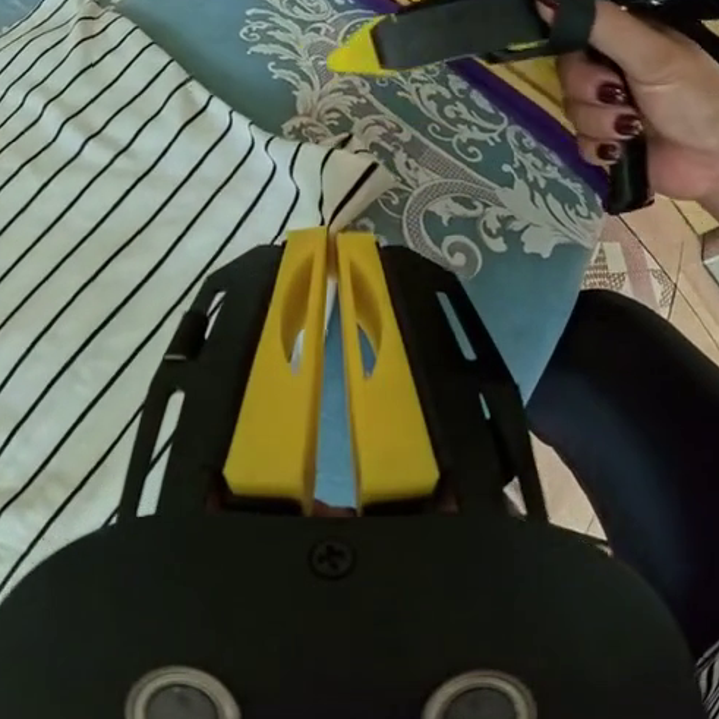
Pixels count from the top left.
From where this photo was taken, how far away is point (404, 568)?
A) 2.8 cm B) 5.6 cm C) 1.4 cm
B
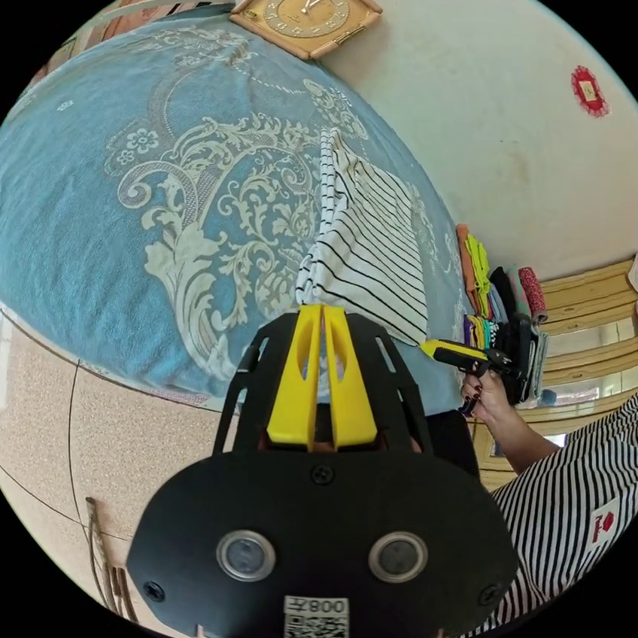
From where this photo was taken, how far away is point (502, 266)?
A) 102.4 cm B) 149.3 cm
B
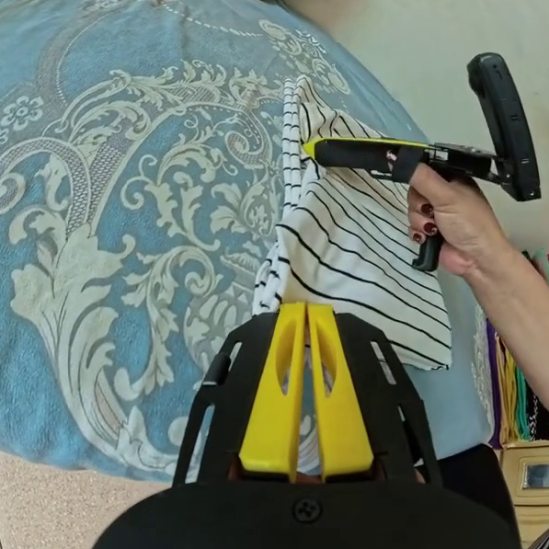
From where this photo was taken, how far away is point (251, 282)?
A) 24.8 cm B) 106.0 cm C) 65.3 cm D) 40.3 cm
A
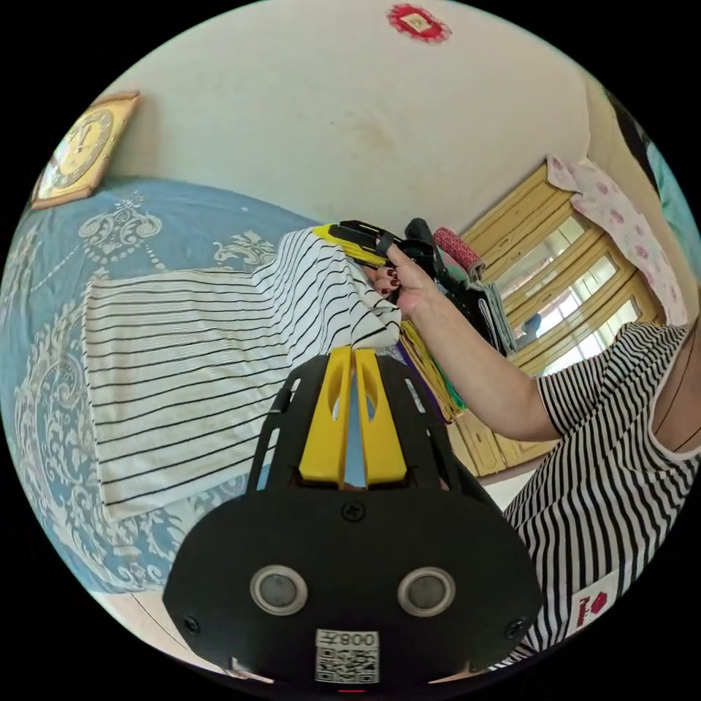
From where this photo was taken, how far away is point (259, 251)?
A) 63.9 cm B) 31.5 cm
A
